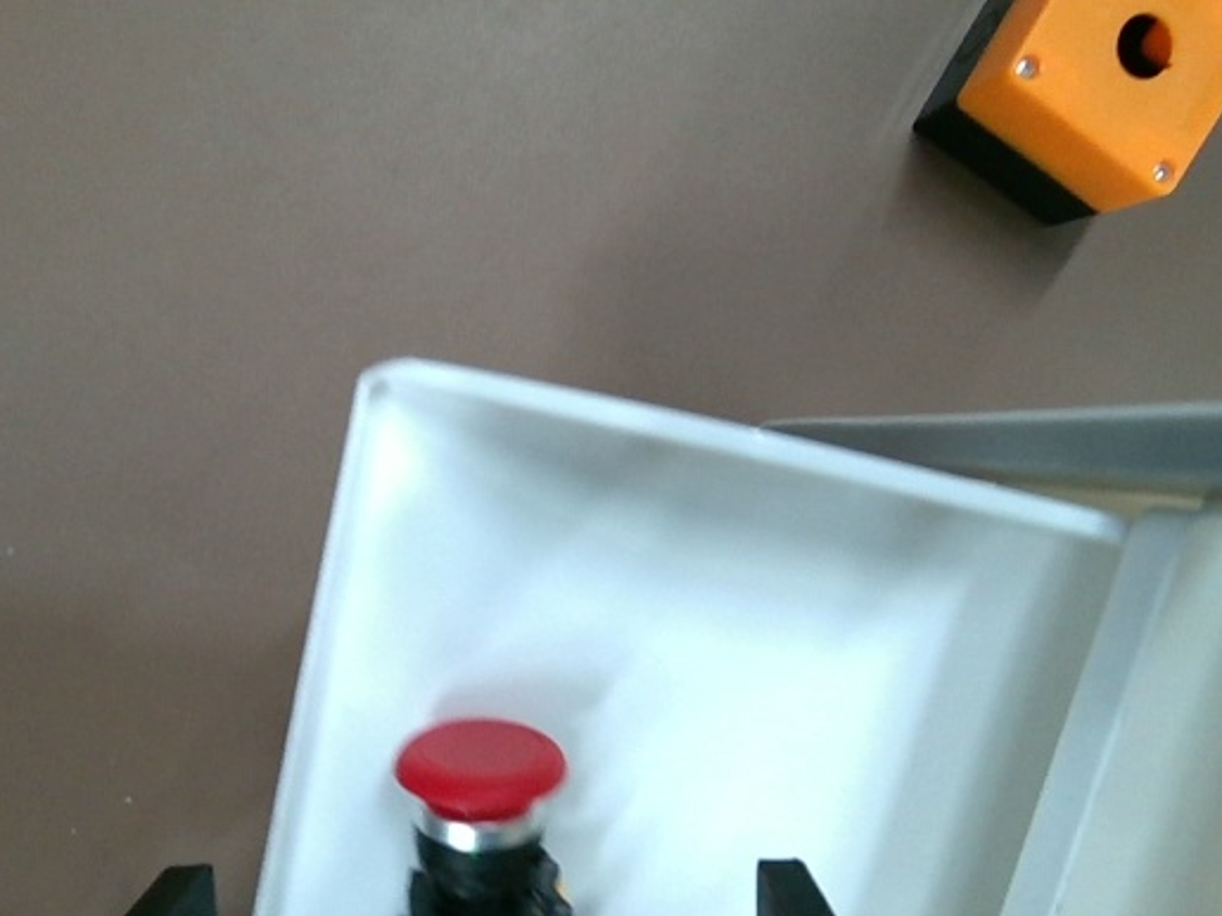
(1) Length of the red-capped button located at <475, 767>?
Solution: 0.038 meters
